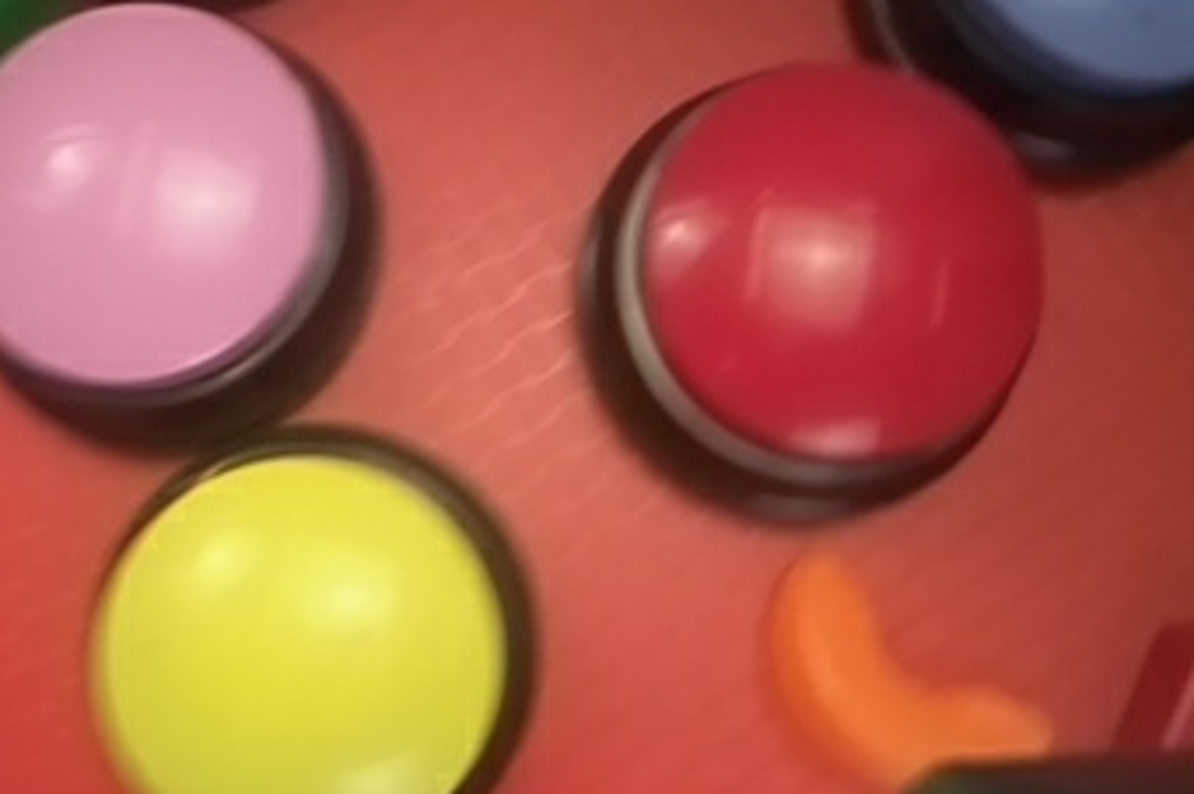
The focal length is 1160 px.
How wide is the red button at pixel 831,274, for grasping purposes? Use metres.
Looks like 0.073 metres.
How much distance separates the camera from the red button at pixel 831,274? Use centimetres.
Estimated at 19.6 centimetres.
